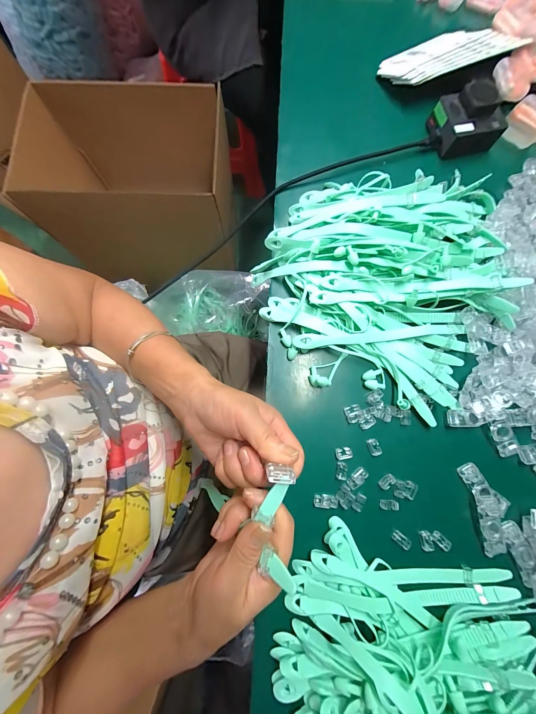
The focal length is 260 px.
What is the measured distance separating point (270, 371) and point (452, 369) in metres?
0.218

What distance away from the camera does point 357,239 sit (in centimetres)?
29.8

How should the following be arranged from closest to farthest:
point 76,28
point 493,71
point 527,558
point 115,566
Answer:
point 115,566, point 527,558, point 493,71, point 76,28

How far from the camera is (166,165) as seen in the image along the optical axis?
0.910 meters

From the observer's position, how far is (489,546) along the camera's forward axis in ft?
0.876

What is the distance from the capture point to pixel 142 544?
0.247m

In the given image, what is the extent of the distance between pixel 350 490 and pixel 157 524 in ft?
0.697

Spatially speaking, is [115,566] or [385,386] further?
[385,386]

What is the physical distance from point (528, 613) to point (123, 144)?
1355mm

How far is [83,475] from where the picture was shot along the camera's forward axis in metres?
0.201

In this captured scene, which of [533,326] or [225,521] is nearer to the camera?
[225,521]

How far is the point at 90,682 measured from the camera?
21.2 cm

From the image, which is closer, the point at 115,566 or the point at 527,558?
the point at 115,566

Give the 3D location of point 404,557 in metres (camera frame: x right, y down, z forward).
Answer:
(0.143, 0.209, 0.267)

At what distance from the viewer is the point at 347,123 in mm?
370

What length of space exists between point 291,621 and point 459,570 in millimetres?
179

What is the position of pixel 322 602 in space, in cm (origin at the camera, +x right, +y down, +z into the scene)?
(5.2, 23.6, 24.6)

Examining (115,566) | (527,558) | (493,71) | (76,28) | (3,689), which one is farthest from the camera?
(76,28)

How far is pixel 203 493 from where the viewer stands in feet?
1.228

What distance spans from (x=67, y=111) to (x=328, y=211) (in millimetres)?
1006

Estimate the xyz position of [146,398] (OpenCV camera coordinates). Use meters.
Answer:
(-0.138, 0.047, 0.291)

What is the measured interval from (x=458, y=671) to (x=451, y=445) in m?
0.192

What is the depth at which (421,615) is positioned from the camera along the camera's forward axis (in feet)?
0.826
